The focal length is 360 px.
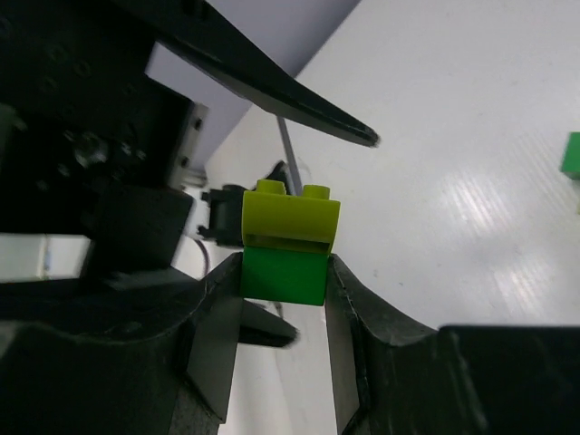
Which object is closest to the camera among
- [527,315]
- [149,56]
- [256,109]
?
[149,56]

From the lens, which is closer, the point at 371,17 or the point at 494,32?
the point at 494,32

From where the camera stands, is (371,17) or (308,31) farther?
(308,31)

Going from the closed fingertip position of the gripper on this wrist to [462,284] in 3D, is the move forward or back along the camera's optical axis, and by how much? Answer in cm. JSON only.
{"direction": "forward", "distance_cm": 20.5}

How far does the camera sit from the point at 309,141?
581mm

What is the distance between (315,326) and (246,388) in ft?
0.74

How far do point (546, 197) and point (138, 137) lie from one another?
328 millimetres

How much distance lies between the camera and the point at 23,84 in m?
0.10

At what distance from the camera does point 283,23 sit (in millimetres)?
594

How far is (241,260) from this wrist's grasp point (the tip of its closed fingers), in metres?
0.02

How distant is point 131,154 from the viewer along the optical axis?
0.509ft

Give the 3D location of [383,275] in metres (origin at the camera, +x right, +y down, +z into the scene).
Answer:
(0.105, 0.072, 0.430)

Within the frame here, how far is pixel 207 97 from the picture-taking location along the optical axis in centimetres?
70.0

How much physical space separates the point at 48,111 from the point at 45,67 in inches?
0.51

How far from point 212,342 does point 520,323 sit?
317 mm

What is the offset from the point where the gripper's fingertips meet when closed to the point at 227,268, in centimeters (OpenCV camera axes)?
(-1.8, -0.1, -3.0)

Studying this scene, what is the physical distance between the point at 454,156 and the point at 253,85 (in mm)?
320

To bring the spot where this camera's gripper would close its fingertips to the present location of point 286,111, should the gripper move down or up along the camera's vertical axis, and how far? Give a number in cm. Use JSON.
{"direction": "up", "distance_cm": 5.9}

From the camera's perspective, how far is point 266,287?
0.13 m

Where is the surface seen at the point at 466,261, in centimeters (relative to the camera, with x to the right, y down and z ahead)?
(17.0, 4.6, 35.5)

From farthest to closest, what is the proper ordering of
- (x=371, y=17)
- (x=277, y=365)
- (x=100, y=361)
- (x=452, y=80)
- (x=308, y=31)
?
(x=308, y=31)
(x=277, y=365)
(x=371, y=17)
(x=452, y=80)
(x=100, y=361)

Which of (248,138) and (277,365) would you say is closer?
(277,365)

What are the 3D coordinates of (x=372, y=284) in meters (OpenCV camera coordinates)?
(0.093, 0.085, 0.441)

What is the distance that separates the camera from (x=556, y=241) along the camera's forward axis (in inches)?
11.77

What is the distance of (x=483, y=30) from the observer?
37.8 centimetres

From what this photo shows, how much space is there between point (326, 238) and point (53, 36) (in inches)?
4.20

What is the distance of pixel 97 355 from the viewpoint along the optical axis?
0.04 m
